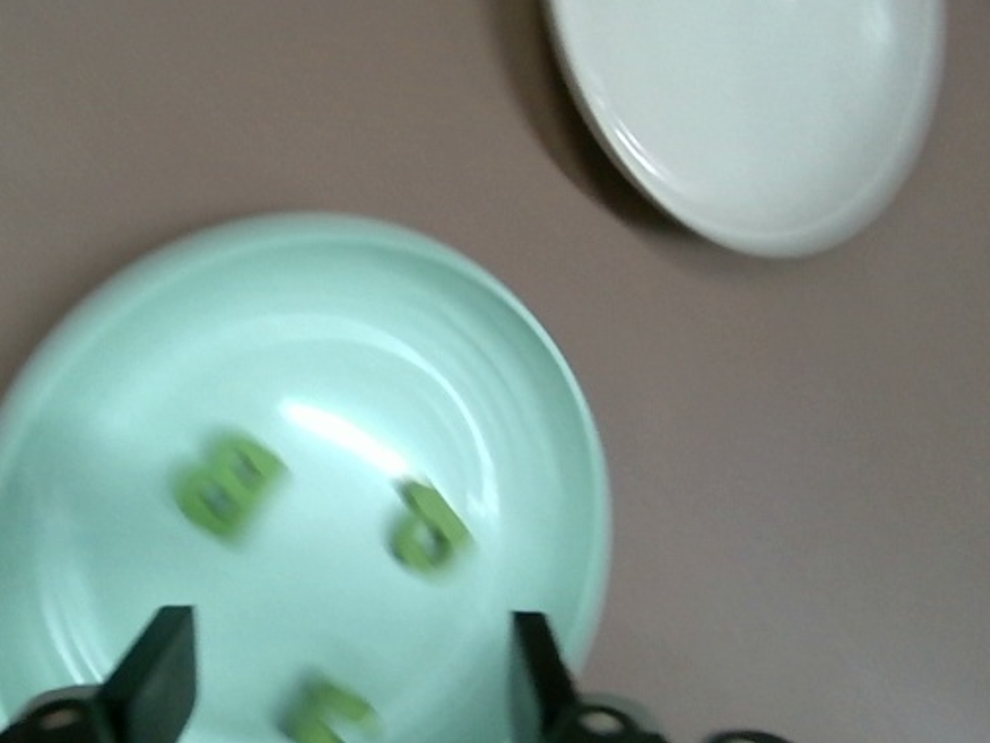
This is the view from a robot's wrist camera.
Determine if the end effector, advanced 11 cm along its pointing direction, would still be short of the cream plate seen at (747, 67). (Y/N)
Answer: Y
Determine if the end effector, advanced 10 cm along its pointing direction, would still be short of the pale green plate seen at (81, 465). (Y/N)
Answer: N
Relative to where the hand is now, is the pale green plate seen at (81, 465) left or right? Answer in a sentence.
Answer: It's left for the pale green plate seen at (81, 465).
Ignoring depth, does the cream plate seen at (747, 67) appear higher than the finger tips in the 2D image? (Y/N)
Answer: Y.
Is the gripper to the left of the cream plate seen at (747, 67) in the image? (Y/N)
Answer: Y
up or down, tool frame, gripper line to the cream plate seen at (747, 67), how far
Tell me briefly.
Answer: Target offset 17.8 cm up.
